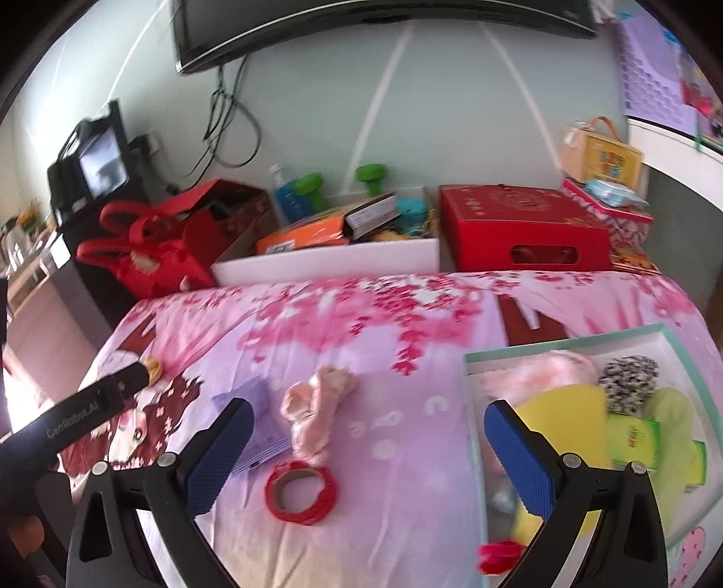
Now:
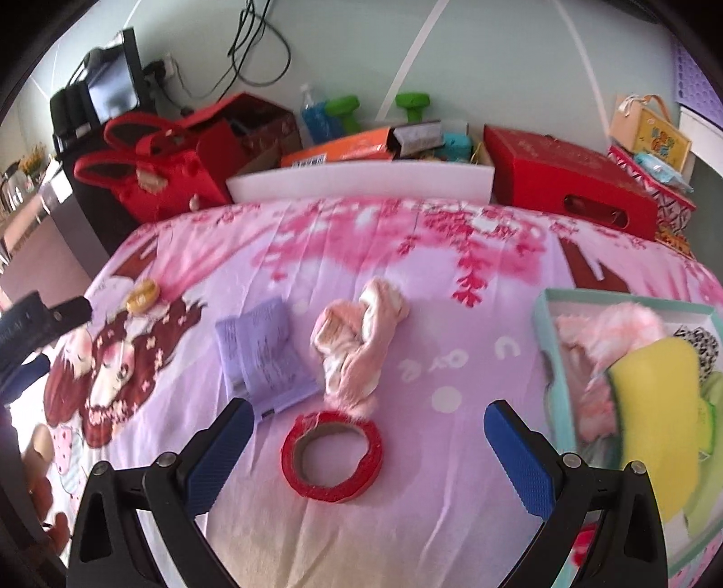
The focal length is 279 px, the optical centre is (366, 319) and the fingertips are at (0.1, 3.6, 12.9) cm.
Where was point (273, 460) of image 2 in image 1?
[260, 497]
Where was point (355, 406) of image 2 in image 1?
[312, 457]
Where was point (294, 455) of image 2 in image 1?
[274, 492]
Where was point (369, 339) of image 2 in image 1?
[316, 411]
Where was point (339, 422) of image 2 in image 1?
[303, 468]
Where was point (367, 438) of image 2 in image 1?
[323, 479]
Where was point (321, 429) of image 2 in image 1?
[291, 473]
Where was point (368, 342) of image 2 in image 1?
[315, 414]
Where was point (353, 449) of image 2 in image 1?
[314, 487]
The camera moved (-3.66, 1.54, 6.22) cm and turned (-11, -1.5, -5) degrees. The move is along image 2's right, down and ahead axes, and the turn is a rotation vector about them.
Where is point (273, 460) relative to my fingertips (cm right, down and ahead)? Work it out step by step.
Match in image 1: (260, 497)
Lens distortion: too large to triangulate
Estimated depth ~ 14.5 cm
Right of the camera ~ -5.6 cm
Down from the camera ~ 8.4 cm
From the fingertips = (right, down, depth) - fingertips = (-5.6, 8.4, 14.5) - (0.1, 3.6, 12.9) = (-5.7, 4.8, 1.6) cm
Would the fingertips close on that exact spot? no
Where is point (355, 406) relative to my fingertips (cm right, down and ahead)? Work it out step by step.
Match in image 1: (312, 457)
Lens distortion: too large to triangulate
Estimated depth ~ 14.3 cm
Right of the camera = (x - centre x) * depth / focal length = (355 - 366) * 14.3 / 279 = -0.6 cm
Down from the camera = (y - centre y) * depth / focal length = (406 - 319) * 14.3 / 279 = 4.5 cm
From the fingertips = (right, down, depth) - fingertips = (-0.6, 4.5, 14.3) - (0.1, 3.6, 12.9) = (-0.7, 0.9, 1.4) cm
Would the fingertips close on that exact spot? maybe
